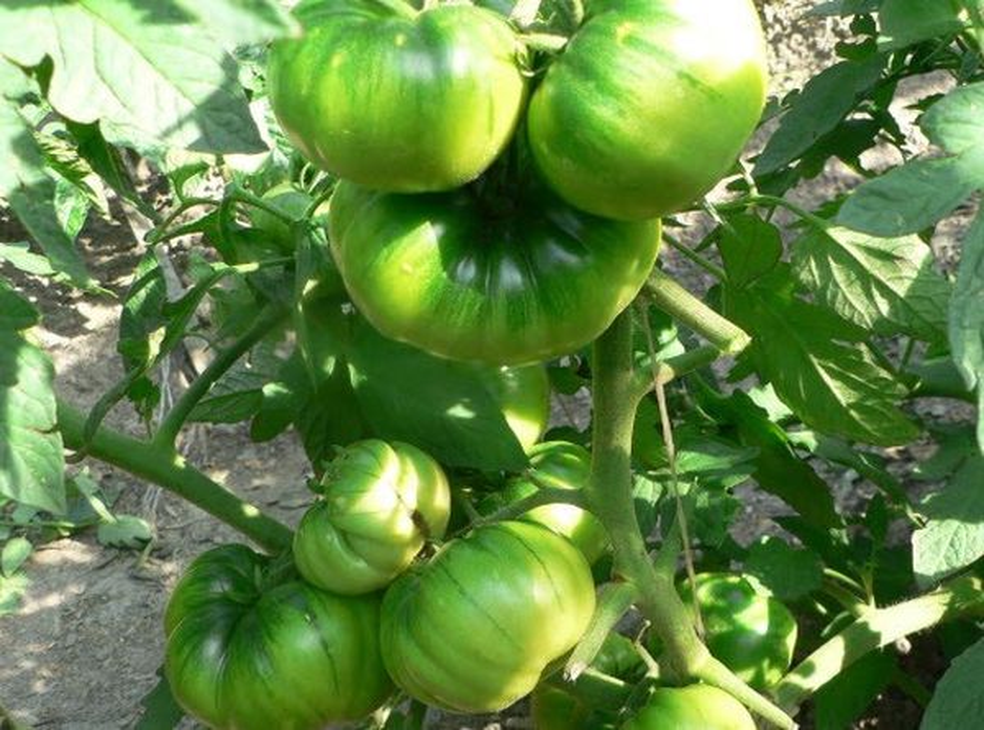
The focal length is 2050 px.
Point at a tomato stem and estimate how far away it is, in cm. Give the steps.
Location: (173, 478)
Edges: (58, 415), (289, 540)
Apparent size = sqrt((289 - 58)**2 + (540 - 415)**2) = 263 px
Actual size ~ 10.0 cm
Distance = focal length * actual size / apparent size = 2050 * 10.0 / 263 = 77.9 cm
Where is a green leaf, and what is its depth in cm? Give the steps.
Location: (820, 366)
Edges: (728, 289), (907, 442)
Apparent size = sqrt((907 - 728)**2 + (442 - 289)**2) = 235 px
Actual size ~ 8.7 cm
Distance = focal length * actual size / apparent size = 2050 * 8.7 / 235 = 75.9 cm
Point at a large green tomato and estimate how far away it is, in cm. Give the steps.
Location: (487, 271)
Edges: (337, 255), (642, 284)
Apparent size = sqrt((642 - 337)**2 + (284 - 255)**2) = 306 px
Actual size ~ 9.2 cm
Distance = focal length * actual size / apparent size = 2050 * 9.2 / 306 = 61.6 cm
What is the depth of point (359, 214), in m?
0.62
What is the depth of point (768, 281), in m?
0.75
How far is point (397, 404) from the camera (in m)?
0.75
